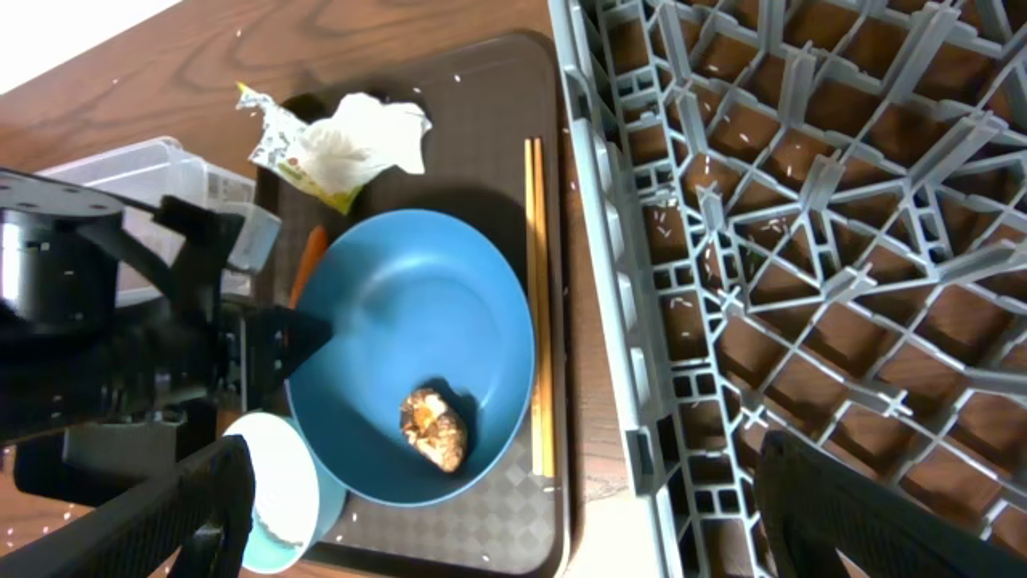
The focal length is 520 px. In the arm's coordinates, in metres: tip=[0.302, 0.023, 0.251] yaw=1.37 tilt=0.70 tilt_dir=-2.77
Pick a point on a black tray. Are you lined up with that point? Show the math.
Black tray: pixel (493, 532)
Going straight down, the gripper lands at: (674, 398)
Offset right in the picture ≈ -0.131 m
Offset up in the picture ≈ -0.099 m
Picture right, in the arm's axes = (cos(yaw), sin(yaw)) = (cos(1.37), sin(1.37)) = (0.199, 0.980)
Picture up, in the arm's axes = (-sin(yaw), cos(yaw)) = (-0.980, 0.199)
Move = offset right × picture right + offset up × picture up = -0.131 × (0.199, 0.980) + (-0.099) × (-0.980, 0.199) = (0.071, -0.148) m
Goal = tip + move = (0.302, 0.023) + (0.071, -0.148) = (0.373, -0.125) m
Distance to move = √(0.071² + (-0.148)²) = 0.164 m
Lined up (within 0.02 m)? 0.164 ≥ 0.02, so no
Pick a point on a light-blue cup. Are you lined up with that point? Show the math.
Light-blue cup: pixel (286, 503)
Going straight down, the gripper lands at: (674, 398)
Offset right in the picture ≈ -0.315 m
Offset up in the picture ≈ -0.097 m
Picture right, in the arm's axes = (cos(yaw), sin(yaw)) = (cos(1.37), sin(1.37)) = (0.199, 0.980)
Picture up, in the arm's axes = (-sin(yaw), cos(yaw)) = (-0.980, 0.199)
Move = offset right × picture right + offset up × picture up = -0.315 × (0.199, 0.980) + (-0.097) × (-0.980, 0.199) = (0.032, -0.328) m
Goal = tip + move = (0.302, 0.023) + (0.032, -0.328) = (0.334, -0.305) m
Distance to move = √(0.032² + (-0.328)²) = 0.330 m
Lined up (within 0.02 m)? 0.330 ≥ 0.02, so no
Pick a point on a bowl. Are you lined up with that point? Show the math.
Bowl: pixel (414, 291)
Going straight down, the gripper lands at: (674, 398)
Offset right in the picture ≈ -0.197 m
Offset up in the picture ≈ 0.075 m
Picture right, in the arm's axes = (cos(yaw), sin(yaw)) = (cos(1.37), sin(1.37)) = (0.199, 0.980)
Picture up, in the arm's axes = (-sin(yaw), cos(yaw)) = (-0.980, 0.199)
Move = offset right × picture right + offset up × picture up = -0.197 × (0.199, 0.980) + 0.075 × (-0.980, 0.199) = (-0.113, -0.178) m
Goal = tip + move = (0.302, 0.023) + (-0.113, -0.178) = (0.189, -0.155) m
Distance to move = √((-0.113)² + (-0.178)²) = 0.211 m
Lined up (within 0.02 m)? 0.211 ≥ 0.02, so no
